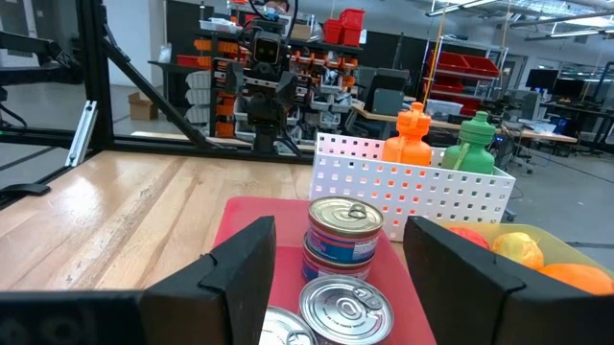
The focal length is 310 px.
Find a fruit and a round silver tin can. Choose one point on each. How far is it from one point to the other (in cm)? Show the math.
Fruit: at (514, 244), depth ≈ 34.9 cm
Round silver tin can: at (346, 310), depth ≈ 27.8 cm
Difference across the image ≈ 20.3 cm
Depth difference = 34.9 − 27.8 = 7.1 cm
Straight-line distance = √(difference across the image² + depth difference²) = √(20.3² + 7.1²) = 21.5 cm
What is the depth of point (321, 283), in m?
0.31
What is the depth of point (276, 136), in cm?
74.6
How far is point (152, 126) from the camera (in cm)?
376.6
